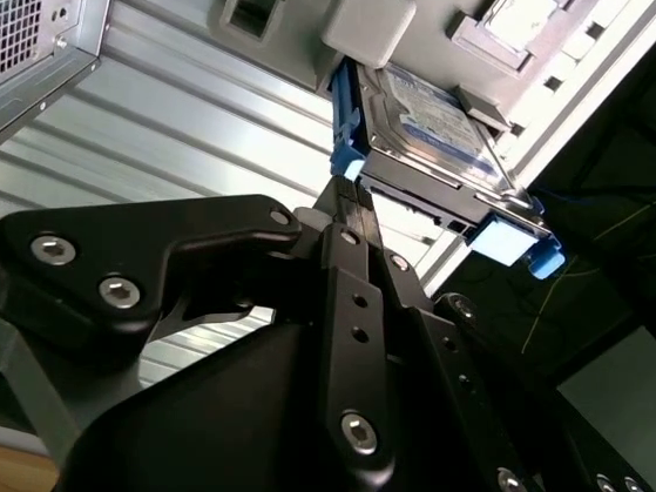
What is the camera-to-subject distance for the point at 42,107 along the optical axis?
0.812ft

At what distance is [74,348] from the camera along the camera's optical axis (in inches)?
2.68

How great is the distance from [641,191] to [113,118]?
1091 millimetres

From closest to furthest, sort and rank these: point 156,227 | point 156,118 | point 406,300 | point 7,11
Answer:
point 156,227 → point 406,300 → point 7,11 → point 156,118

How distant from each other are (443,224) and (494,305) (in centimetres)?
148.4

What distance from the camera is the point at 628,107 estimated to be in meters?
1.161

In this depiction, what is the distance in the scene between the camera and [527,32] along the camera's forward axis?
0.291 metres

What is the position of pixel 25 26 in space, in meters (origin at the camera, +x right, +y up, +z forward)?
(-0.154, 0.112, 0.228)

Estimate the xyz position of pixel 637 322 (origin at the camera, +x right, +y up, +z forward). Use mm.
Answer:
(1052, -259, 1591)

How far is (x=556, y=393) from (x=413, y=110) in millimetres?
179

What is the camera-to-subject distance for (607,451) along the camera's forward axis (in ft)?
0.299

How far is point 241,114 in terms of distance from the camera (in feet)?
1.126

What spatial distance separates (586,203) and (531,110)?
1163mm

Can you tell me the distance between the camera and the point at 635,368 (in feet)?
5.210

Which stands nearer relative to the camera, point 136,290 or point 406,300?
point 136,290

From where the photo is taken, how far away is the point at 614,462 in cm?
8.9

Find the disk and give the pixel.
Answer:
[435,123]

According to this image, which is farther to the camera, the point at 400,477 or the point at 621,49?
the point at 621,49
